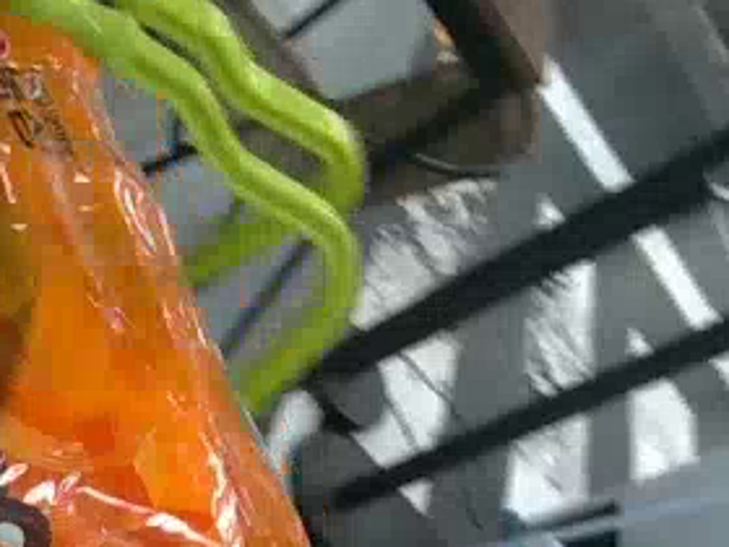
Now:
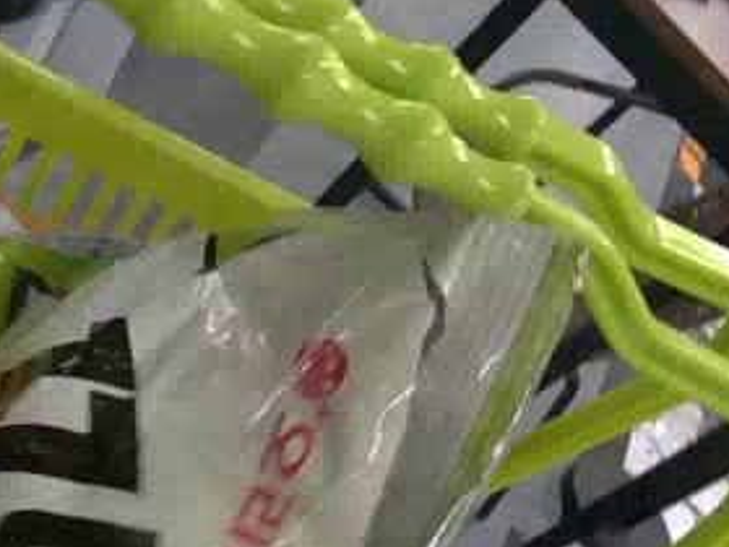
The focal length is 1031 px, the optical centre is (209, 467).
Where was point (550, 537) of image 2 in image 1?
[280, 381]
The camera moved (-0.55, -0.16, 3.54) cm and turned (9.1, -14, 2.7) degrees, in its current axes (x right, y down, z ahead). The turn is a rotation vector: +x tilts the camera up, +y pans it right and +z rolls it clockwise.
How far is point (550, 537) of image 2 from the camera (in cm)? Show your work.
Match in image 1: (280, 381)
Lens distortion: small
Corrected for the turn = (280, 381) rotated by (-9.1, 14, -2.7) degrees = (543, 536)
Disparity in x = 543 - 550 = -7 px, too small to triangulate
Estimated depth: about 201.0 cm
